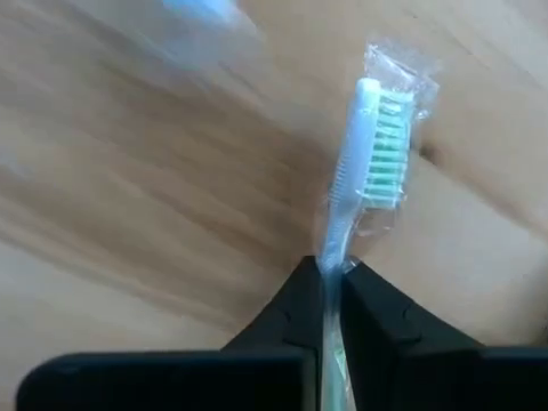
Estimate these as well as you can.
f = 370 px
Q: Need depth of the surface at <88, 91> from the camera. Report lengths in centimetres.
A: approx. 8.3 centimetres
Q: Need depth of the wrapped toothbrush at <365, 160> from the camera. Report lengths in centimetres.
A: approx. 9.2 centimetres
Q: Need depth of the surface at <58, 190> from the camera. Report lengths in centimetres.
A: approx. 8.9 centimetres
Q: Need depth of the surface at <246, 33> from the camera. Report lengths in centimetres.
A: approx. 8.1 centimetres
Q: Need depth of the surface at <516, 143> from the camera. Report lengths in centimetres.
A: approx. 9.4 centimetres
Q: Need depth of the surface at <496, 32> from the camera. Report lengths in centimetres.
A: approx. 8.5 centimetres
